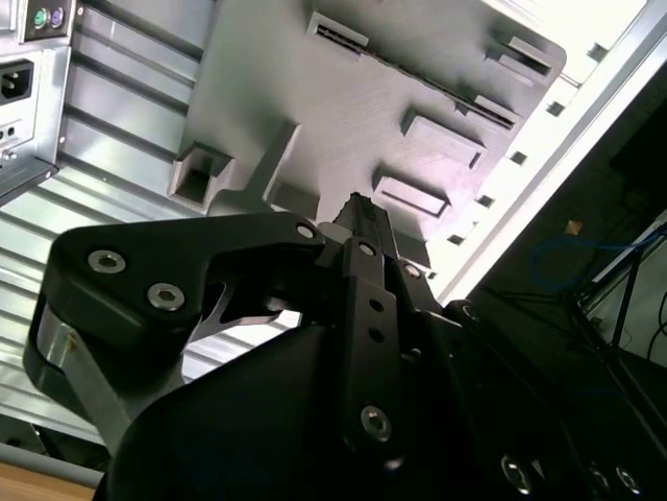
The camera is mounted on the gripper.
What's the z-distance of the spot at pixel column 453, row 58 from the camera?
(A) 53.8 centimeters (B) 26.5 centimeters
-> B
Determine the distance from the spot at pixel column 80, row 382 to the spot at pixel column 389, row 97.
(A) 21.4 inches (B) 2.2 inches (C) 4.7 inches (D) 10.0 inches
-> D
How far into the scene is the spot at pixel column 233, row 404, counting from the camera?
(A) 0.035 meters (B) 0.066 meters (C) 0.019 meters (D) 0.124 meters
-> B
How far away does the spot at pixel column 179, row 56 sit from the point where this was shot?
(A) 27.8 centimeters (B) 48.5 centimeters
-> A
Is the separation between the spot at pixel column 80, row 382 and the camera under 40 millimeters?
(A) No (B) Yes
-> A
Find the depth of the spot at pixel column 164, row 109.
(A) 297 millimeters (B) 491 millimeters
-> A
